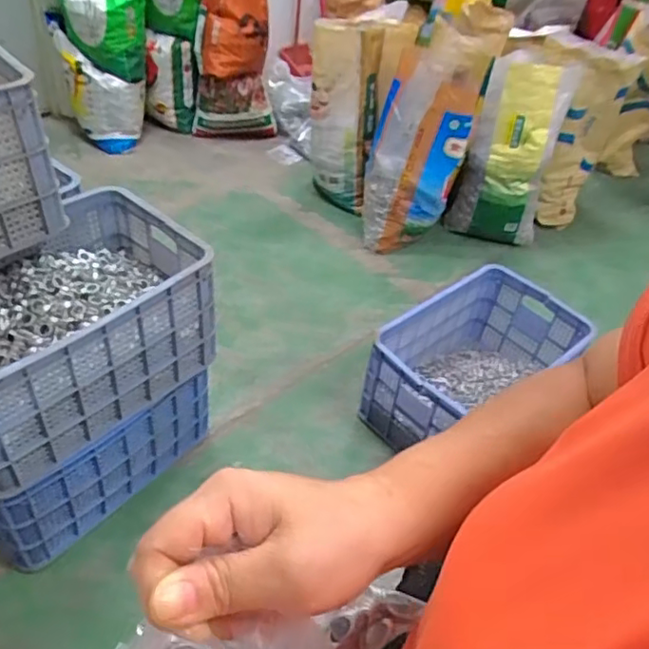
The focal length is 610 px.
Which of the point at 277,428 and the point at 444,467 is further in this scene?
the point at 277,428

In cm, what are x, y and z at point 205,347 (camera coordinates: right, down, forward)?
(-26.0, 5.0, 133.3)

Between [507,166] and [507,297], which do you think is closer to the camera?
[507,297]

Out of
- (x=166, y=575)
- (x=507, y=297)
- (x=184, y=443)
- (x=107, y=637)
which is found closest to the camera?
(x=166, y=575)

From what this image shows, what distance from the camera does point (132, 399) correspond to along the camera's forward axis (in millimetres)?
1219

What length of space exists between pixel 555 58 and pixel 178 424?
4.566 ft

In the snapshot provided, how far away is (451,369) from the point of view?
165.3cm

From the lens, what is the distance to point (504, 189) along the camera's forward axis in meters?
1.96

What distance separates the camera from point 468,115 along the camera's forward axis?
174.0cm

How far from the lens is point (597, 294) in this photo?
1924 millimetres

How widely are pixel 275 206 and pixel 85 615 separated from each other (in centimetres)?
163.9

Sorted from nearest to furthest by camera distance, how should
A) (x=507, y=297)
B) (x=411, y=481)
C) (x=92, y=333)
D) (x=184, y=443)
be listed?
(x=411, y=481) → (x=92, y=333) → (x=184, y=443) → (x=507, y=297)

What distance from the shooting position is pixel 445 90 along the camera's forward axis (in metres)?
1.74

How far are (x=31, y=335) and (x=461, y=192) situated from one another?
57.30 inches

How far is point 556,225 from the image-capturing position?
85.96 inches

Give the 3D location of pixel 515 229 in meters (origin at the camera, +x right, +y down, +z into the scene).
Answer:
(0.662, -0.330, 2.111)

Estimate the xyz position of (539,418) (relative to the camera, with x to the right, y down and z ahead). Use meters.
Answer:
(0.112, 0.049, 0.318)

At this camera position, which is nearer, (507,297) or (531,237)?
(507,297)

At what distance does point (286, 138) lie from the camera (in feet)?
8.88

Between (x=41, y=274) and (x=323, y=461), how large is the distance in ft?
2.53

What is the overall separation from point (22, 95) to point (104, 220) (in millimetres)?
402

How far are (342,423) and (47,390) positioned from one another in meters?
0.84

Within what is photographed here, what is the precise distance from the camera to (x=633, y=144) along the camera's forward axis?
229.2 cm
